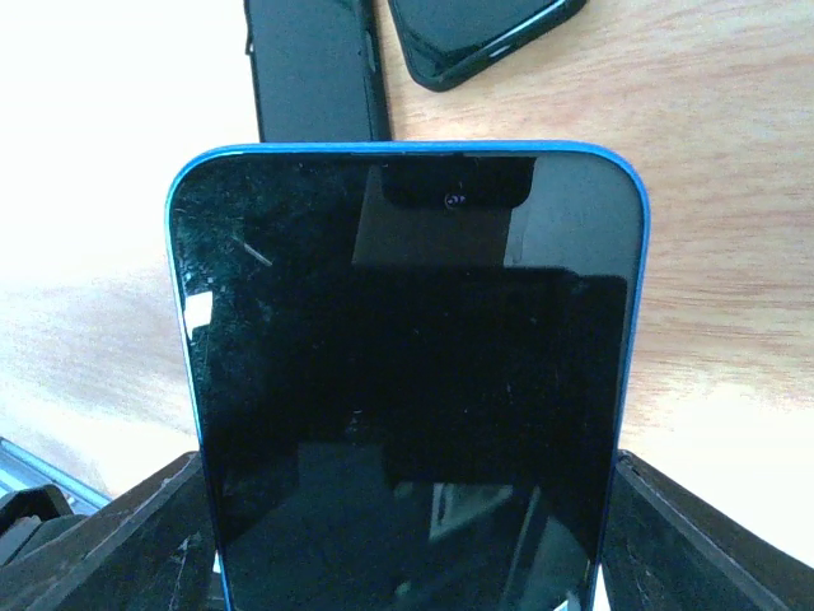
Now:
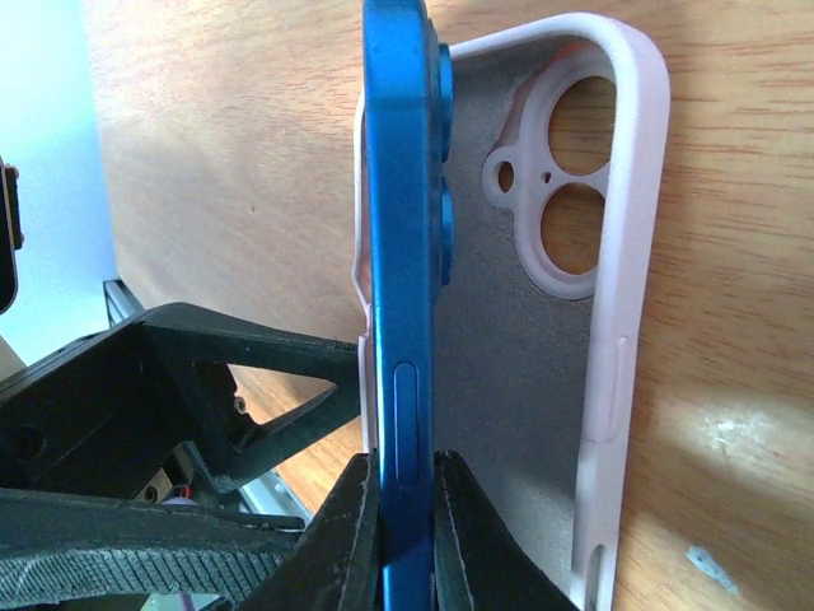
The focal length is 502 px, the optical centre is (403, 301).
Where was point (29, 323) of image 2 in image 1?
out of view
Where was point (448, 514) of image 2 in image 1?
on the gripper
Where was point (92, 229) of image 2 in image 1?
out of view
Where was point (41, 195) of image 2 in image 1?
out of view
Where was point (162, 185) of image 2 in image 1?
[98, 340]
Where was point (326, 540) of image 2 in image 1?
on the gripper
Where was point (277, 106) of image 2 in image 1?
hidden
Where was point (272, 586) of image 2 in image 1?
on the gripper
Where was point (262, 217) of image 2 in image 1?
hidden
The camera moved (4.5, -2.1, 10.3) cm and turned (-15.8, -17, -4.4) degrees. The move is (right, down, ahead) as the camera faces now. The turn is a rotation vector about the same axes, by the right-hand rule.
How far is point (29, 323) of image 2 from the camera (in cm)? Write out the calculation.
Match in image 1: out of view, so can't triangulate
Estimated depth ~ 55.3 cm
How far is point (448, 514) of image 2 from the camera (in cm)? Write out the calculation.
Match in image 1: it moves with the camera, so can't triangulate
Estimated depth ~ 6.7 cm
